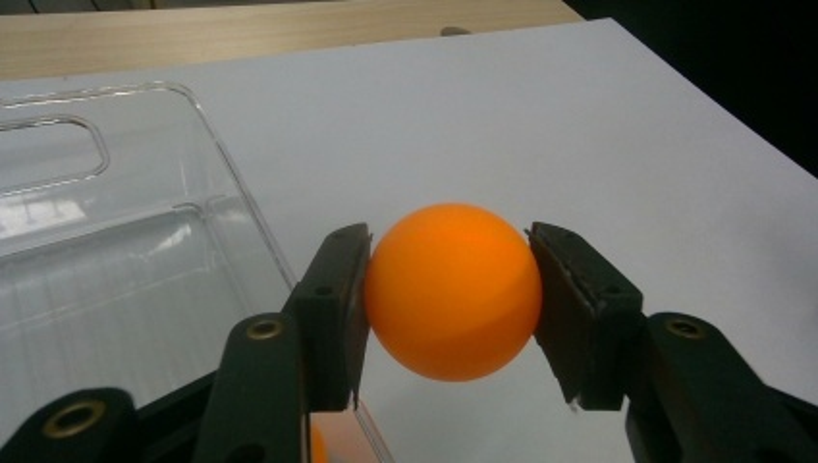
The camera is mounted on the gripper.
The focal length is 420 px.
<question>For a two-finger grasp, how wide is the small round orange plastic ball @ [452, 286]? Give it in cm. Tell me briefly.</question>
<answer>3.4cm, roughly.</answer>
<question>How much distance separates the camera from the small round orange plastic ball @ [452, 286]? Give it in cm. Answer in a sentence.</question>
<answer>The depth is 7.0cm.</answer>
